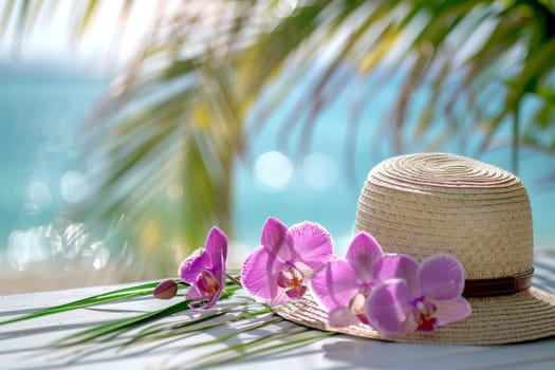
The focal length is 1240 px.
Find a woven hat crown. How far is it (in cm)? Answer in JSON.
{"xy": [450, 213], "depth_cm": 125.5}
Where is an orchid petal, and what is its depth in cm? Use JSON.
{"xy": [263, 275], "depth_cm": 125.1}
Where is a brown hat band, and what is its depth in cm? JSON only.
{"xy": [497, 285], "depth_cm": 127.9}
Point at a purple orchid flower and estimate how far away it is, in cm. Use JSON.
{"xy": [417, 294], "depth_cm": 116.9}
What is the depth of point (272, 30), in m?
1.88
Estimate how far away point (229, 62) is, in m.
1.91
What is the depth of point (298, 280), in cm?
125.6
